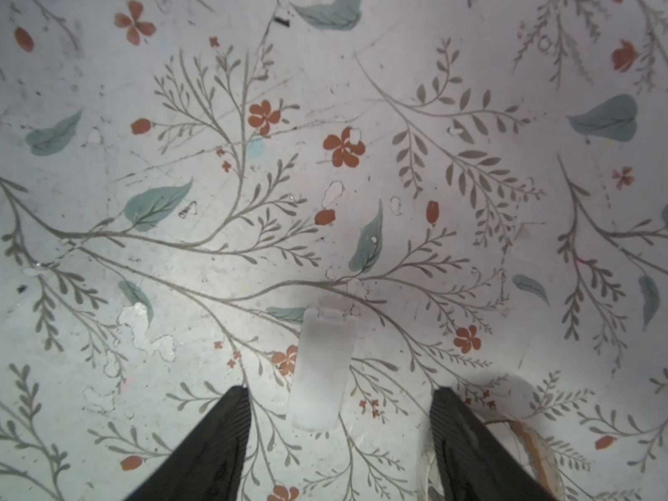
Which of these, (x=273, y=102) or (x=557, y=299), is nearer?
(x=273, y=102)

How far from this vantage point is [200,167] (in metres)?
0.12

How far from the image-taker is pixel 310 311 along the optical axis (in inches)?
5.24

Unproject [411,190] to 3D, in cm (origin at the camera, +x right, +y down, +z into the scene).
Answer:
(3.5, -2.5, 12.5)

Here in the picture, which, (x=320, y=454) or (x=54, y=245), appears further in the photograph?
(x=320, y=454)

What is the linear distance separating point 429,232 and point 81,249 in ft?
0.50

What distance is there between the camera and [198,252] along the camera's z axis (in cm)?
12.6

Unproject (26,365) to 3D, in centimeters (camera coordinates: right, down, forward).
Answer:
(-13.9, 4.9, 13.2)

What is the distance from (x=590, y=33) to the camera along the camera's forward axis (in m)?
0.12

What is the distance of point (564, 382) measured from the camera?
14.6cm

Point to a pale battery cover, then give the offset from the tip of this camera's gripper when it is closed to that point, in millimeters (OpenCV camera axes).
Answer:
[320,368], offset (-8, 6, 43)

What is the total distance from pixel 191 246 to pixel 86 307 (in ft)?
0.18

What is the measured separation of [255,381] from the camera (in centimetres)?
13.8

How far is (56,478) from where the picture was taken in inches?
5.60

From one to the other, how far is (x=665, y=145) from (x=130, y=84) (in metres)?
0.24

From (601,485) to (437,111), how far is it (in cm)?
21.5

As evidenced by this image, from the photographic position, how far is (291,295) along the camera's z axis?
13.1 centimetres

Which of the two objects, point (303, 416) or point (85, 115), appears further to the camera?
point (303, 416)
